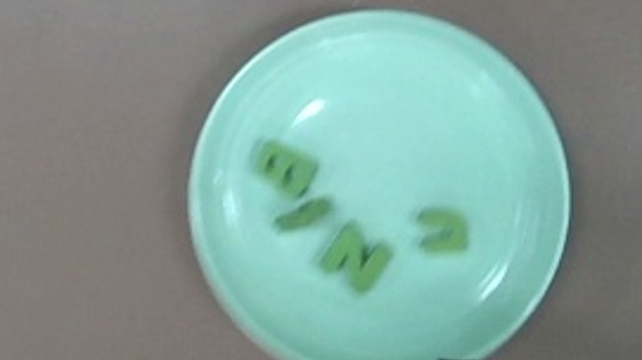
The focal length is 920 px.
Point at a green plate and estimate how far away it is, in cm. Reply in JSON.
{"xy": [380, 190], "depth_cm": 50.9}
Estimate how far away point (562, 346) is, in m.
0.50
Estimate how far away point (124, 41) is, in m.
0.53
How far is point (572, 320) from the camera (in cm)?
50.3
